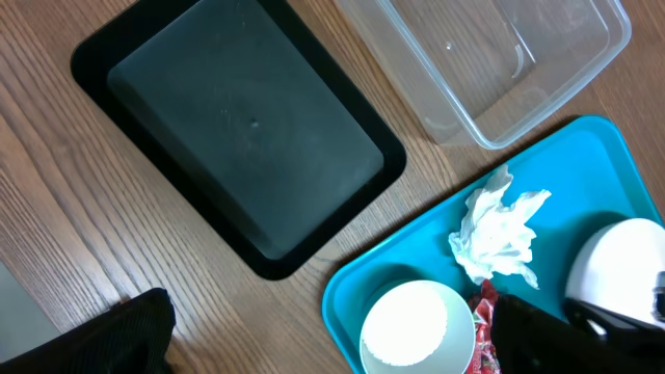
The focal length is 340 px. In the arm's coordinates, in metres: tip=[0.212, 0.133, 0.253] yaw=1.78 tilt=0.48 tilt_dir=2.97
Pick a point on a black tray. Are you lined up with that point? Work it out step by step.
Black tray: pixel (211, 74)
Spot straight below the gripper: (286, 216)
Error right in the picture ≈ -0.076 m
Error up in the picture ≈ 0.143 m
Picture right, in the arm's axes = (cos(yaw), sin(yaw)) = (cos(1.78), sin(1.78)) = (-0.208, 0.978)
Picture up, in the arm's axes = (-sin(yaw), cos(yaw)) = (-0.978, -0.208)
Move = error right × picture right + error up × picture up = -0.076 × (-0.208, 0.978) + 0.143 × (-0.978, -0.208) = (-0.124, -0.104) m
Target = tip + move = (0.212, 0.133) + (-0.124, -0.104) = (0.088, 0.029) m
Length of the move = √((-0.124)² + (-0.104)²) = 0.162 m
Lined up (within 0.02 m)? 0.162 ≥ 0.02, so no
